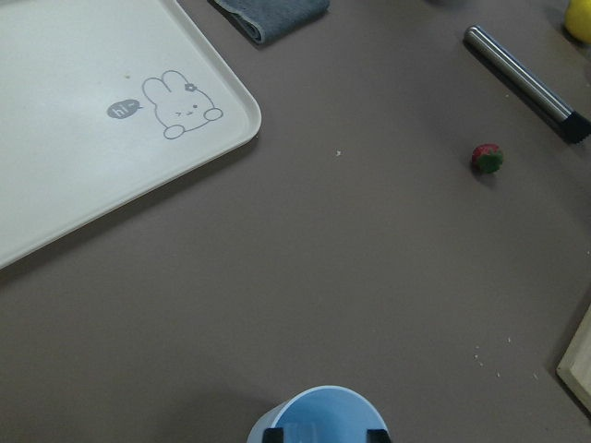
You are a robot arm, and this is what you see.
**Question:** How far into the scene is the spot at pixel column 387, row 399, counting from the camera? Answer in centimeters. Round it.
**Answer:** 34 cm

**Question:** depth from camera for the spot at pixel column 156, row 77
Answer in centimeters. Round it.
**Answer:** 38 cm

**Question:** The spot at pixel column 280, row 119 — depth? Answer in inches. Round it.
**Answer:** 16 in

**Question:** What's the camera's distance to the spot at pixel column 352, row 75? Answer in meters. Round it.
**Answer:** 0.47 m

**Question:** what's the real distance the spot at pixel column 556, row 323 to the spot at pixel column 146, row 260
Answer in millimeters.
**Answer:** 397 mm

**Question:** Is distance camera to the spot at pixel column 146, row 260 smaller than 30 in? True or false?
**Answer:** true

